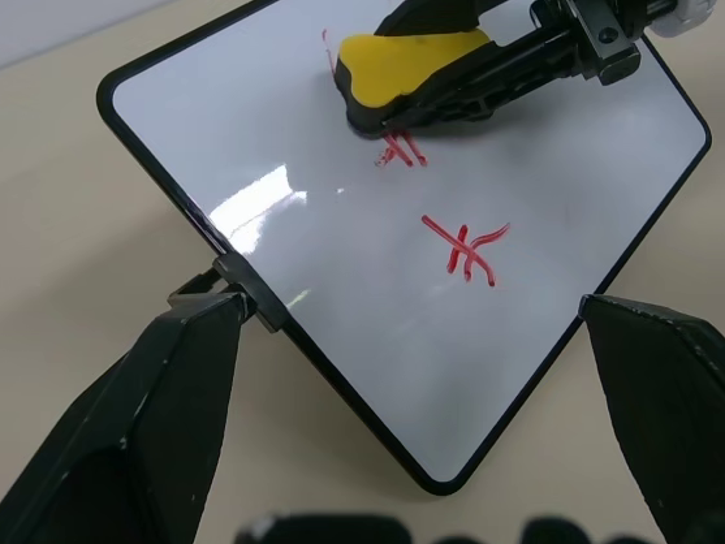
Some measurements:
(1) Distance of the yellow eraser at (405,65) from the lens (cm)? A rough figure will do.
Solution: Roughly 19 centimetres
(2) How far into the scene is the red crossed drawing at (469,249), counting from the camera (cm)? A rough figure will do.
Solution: Roughly 22 centimetres
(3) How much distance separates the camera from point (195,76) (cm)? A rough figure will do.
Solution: Roughly 19 centimetres
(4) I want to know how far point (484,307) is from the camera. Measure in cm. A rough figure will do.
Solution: Roughly 22 centimetres
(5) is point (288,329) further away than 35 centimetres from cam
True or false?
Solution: False
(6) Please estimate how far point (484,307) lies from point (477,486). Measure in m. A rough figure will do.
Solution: Roughly 0.07 metres
